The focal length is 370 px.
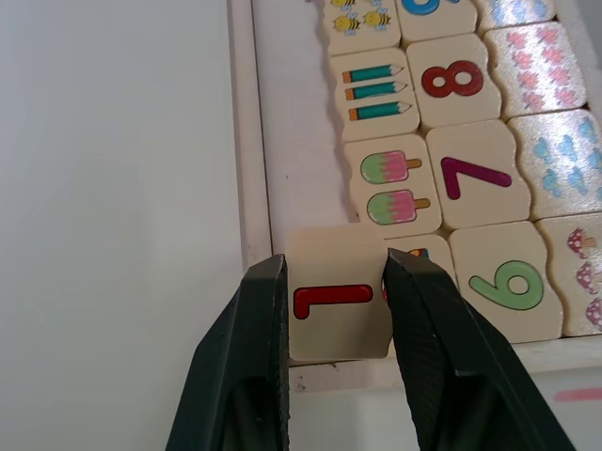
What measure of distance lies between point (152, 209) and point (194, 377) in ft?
0.284

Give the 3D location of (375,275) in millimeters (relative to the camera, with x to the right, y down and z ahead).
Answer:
(19, 13, 96)

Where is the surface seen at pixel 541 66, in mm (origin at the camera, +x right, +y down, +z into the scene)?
(84, -56, 127)

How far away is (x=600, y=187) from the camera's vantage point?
115 mm

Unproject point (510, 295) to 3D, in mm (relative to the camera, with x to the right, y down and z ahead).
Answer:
(63, 21, 111)

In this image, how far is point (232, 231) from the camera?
0.416 ft

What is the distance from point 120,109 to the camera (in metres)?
0.146

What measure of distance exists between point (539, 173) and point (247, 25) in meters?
0.121

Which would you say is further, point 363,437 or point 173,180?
point 173,180

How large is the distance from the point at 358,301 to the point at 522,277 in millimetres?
55

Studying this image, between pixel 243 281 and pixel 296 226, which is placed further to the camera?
pixel 296 226

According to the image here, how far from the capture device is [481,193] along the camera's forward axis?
11.9 cm

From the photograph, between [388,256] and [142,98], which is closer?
[388,256]

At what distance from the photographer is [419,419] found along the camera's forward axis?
74mm

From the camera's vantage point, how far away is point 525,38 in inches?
5.15

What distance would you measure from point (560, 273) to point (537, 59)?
7.5 cm

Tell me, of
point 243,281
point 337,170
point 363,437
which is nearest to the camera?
point 243,281

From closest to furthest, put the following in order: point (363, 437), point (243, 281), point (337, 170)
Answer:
point (243, 281), point (363, 437), point (337, 170)

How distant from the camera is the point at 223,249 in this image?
12.6 centimetres

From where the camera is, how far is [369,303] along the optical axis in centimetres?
9.6

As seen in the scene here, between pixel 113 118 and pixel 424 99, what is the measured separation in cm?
11.9

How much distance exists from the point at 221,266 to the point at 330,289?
4.5cm

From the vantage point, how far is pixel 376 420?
4.26 inches
